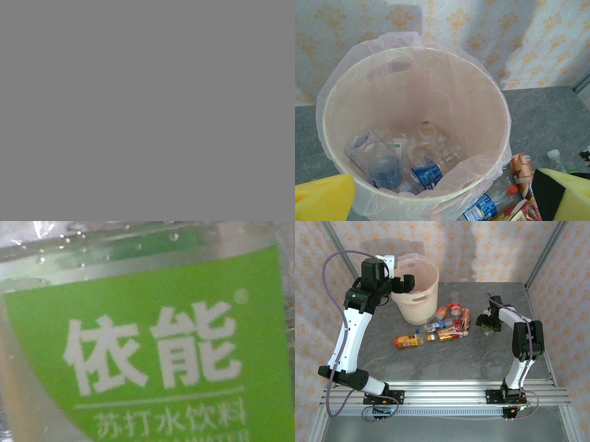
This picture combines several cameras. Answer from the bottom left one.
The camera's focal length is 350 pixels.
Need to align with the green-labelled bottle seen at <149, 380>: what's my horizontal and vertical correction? 5 mm to the right and 33 mm up
